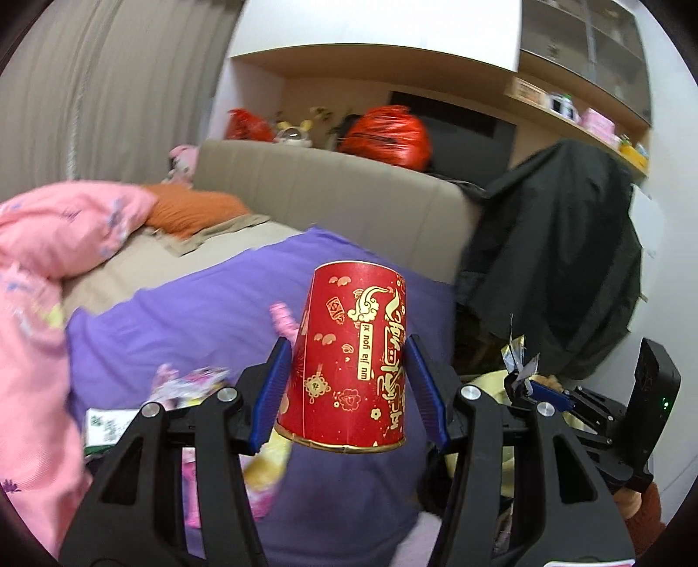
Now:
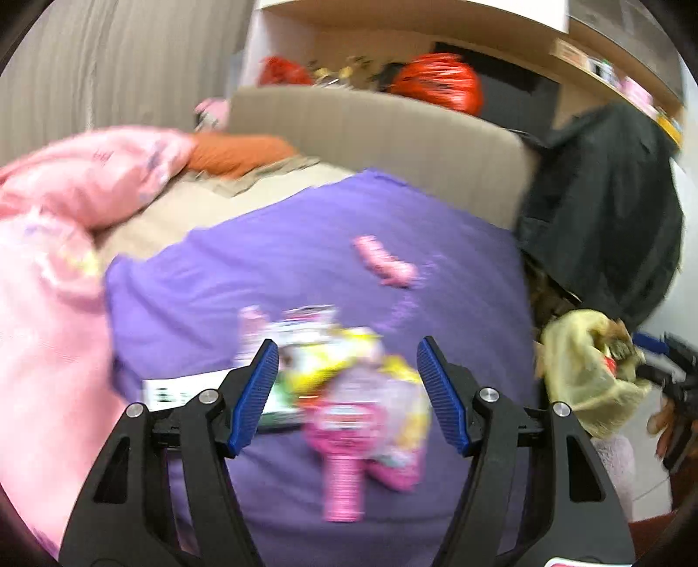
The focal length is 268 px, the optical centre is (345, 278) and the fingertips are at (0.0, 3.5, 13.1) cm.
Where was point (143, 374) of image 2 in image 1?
[89, 404]
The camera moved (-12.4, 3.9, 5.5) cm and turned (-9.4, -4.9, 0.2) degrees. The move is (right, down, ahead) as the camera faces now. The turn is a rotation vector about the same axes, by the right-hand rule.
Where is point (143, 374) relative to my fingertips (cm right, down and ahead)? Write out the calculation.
Same point in image 1: (89, 404)
Lens distortion: too large to triangulate
Estimated depth ~ 20.3 cm
Right of the camera ~ -20.8 cm
Down from the camera ~ 9.9 cm
From the fingertips = (right, down, depth) - fingertips = (-20.8, 9.9, 20.3) - (0.0, 3.5, 13.1) = (-20.8, 6.4, 7.2) cm
Between the fingers? no
